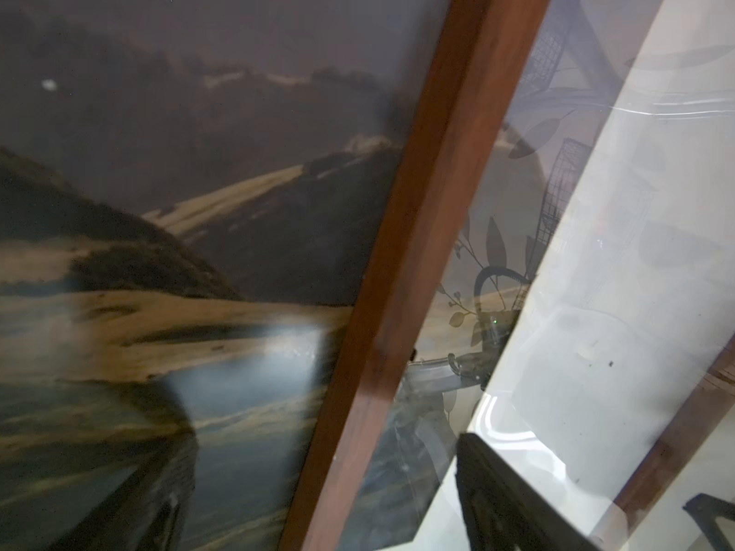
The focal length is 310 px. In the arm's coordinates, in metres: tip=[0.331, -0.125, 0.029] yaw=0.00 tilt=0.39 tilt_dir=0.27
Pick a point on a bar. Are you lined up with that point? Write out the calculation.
Bar: at (412, 239)
Where the gripper would land: (306, 411)
Offset right in the image: about 0.028 m
Offset up in the image: about 0.059 m
Image right, in the arm's axes = (cos(yaw), sin(yaw)) = (cos(0.00), sin(0.00)) = (1.000, 0.000)
Image up, in the arm's axes = (-sin(yaw), cos(yaw)) = (0.000, 1.000)
Move = offset right * image right + offset up * image up = 0.028 * (1.000, 0.000) + 0.059 * (0.000, 1.000) = (0.028, 0.059) m
New position = tip + move = (0.331, -0.125) + (0.028, 0.059) = (0.359, -0.066) m
Distance to move = sqrt(0.028^2 + 0.059^2) = 0.065 m
Lined up (within 0.02 m)? 0.065 >= 0.02, so no
